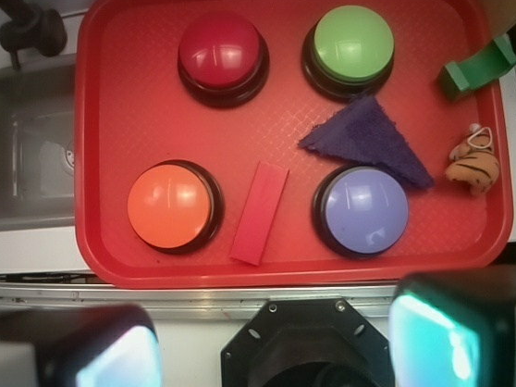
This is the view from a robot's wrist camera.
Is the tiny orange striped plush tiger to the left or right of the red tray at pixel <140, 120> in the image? right
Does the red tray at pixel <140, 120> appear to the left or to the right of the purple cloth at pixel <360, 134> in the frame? left
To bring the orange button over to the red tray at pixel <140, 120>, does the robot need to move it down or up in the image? up
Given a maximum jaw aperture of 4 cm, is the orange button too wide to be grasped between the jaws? Yes
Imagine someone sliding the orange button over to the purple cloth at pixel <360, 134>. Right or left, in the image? right
